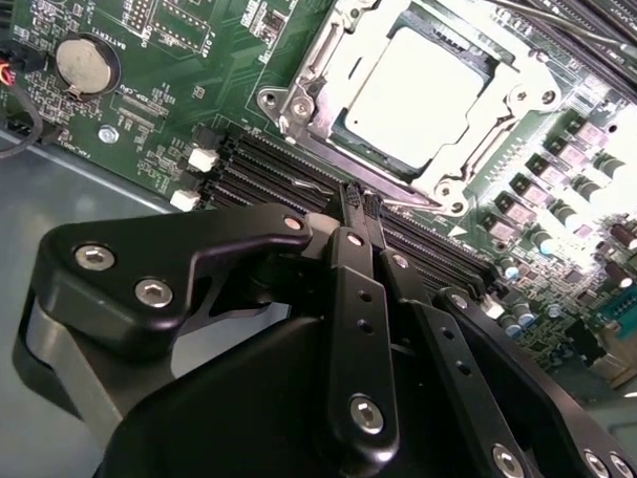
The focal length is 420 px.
> Estimate the camera's range to the round coin battery near (85, 63). In m, please. Round it.
It's about 0.15 m away.
> Find the distance between the chip near (410, 93) and the camera. In m, please. Round it.
About 0.15 m from the camera.
> Based on this photo, what's the distance between the round coin battery near (85, 63) and the chip near (410, 93) in m? Round it.
Somewhere around 0.12 m.
> How much farther from the viewer is the spot at (411, 203) than the spot at (142, 53) in m? Round it.
0.03 m, approximately.
> Depth of the spot at (627, 388) from the viewer in m? Round it.
It's 0.20 m away.
> How much distance separates the camera from the spot at (193, 1) in m? Round it.
Somewhere near 0.15 m.
> With the spot at (418, 39) as zero, what's the depth of the spot at (537, 354) in m? Round it.
0.09 m farther.
